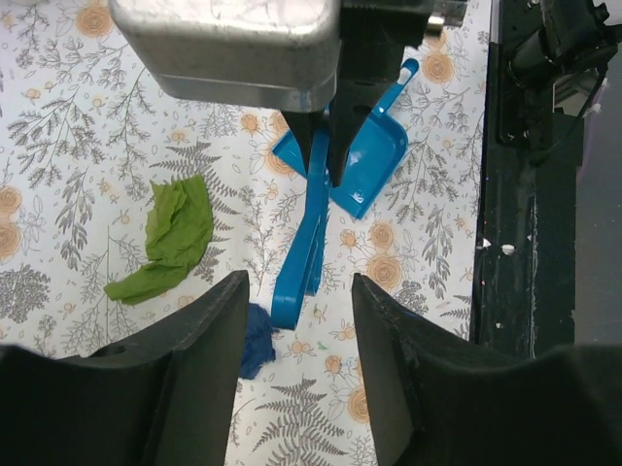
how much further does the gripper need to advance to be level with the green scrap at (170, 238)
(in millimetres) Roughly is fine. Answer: 172 mm
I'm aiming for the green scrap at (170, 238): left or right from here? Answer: left
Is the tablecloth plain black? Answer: No, it's patterned
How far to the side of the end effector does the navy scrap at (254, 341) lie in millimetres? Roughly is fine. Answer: left by 52 mm
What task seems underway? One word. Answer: Cleaning
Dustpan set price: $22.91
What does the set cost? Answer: $22.91
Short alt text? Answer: Robot arms over a floral tablecloth
